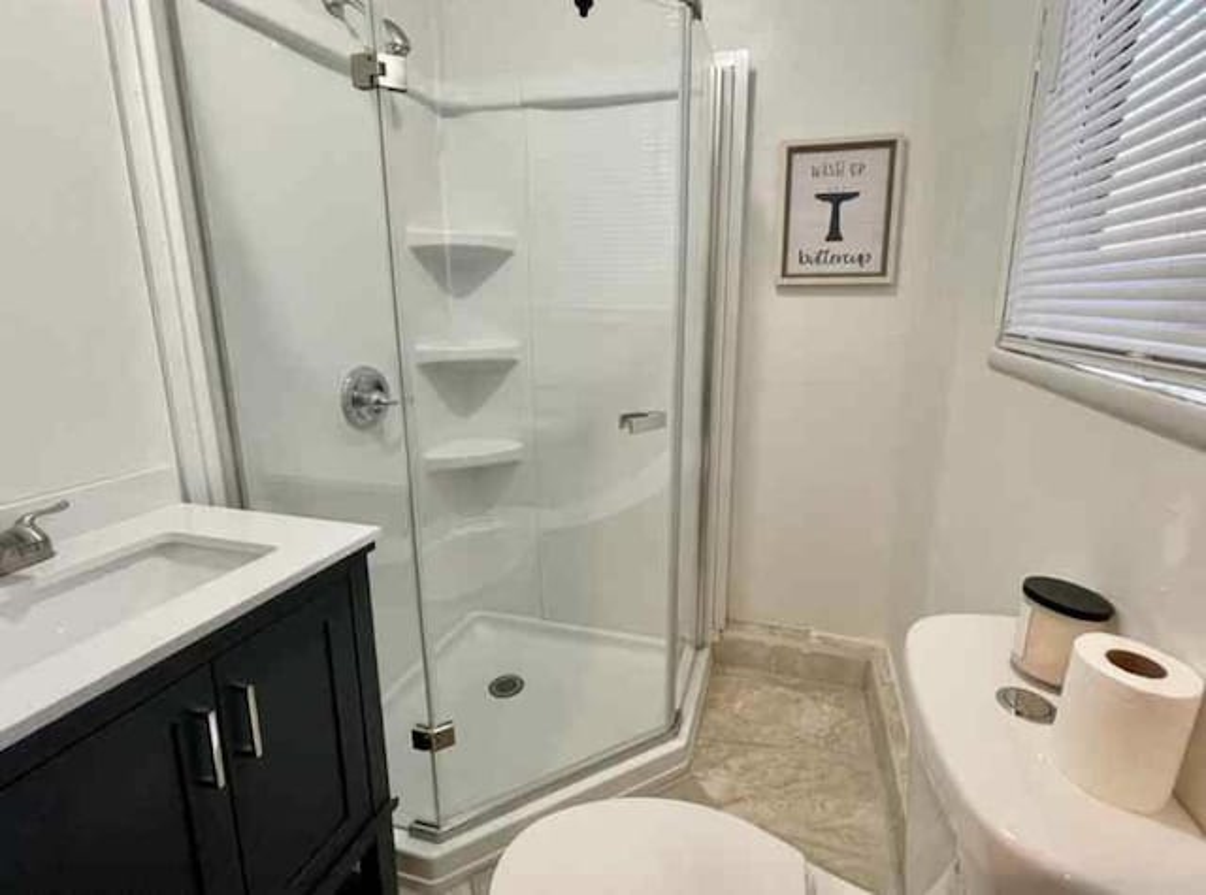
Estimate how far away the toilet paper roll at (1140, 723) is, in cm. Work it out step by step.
Endpoints: (1145, 645), (1098, 800)
Actual size ≈ 13.6 cm
Size in the image = √((1145 − 1098)² + (800 − 645)²) = 162 px
Focal length ≈ 620 px
Depth = focal length × actual size ÷ size in the image = 620 × 13.6 ÷ 162 = 52.0 cm
